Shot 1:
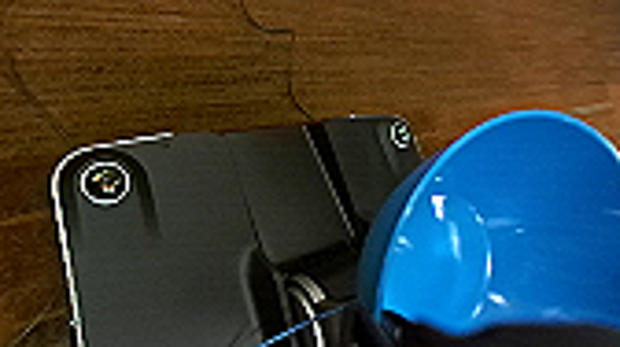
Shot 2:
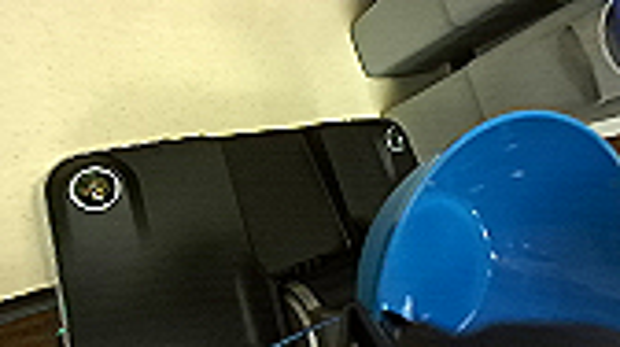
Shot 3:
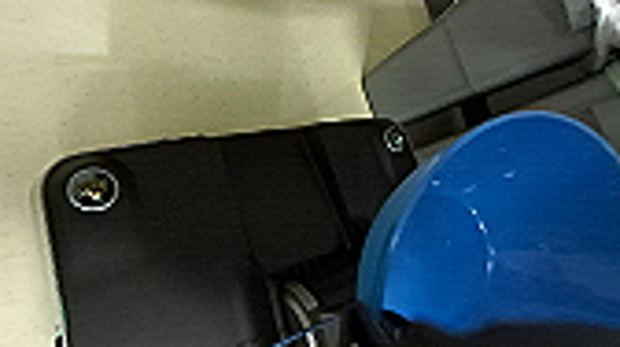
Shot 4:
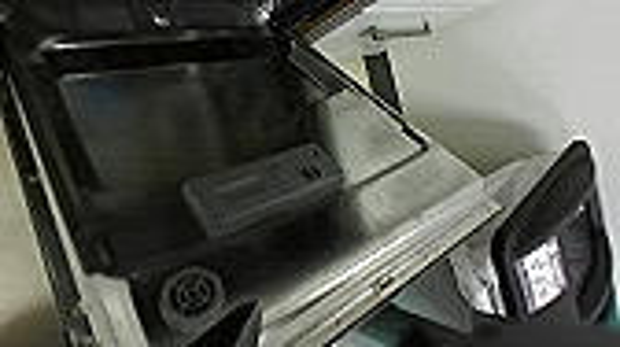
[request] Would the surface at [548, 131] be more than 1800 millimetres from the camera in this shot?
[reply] nope
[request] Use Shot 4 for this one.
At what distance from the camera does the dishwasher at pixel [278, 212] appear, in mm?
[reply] 421 millimetres
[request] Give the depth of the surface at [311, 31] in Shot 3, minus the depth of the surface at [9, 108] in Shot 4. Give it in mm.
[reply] 554 millimetres
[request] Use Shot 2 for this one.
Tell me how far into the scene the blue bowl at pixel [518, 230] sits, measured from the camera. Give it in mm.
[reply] 208 millimetres
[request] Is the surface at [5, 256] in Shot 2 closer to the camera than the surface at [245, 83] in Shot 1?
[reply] yep
